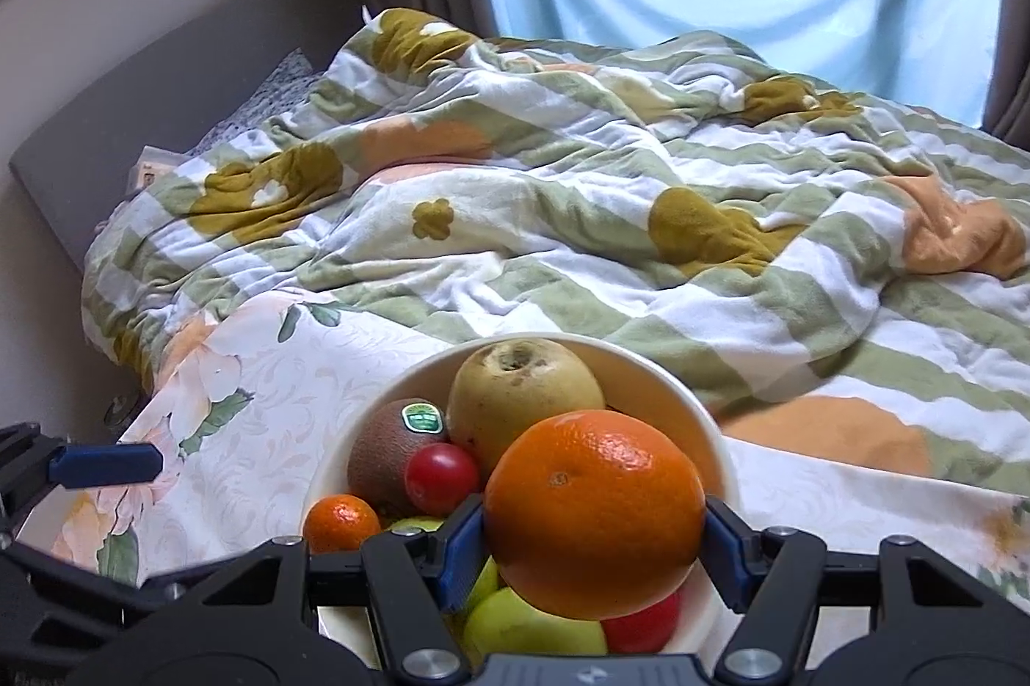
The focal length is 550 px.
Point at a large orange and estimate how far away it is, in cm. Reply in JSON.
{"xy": [592, 502], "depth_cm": 11.3}
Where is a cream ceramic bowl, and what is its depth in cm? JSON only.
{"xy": [637, 386], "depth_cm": 26.4}
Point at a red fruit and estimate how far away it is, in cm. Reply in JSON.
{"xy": [441, 475], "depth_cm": 21.1}
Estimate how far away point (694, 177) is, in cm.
74.6
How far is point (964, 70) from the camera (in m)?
0.903
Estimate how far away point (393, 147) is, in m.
0.817
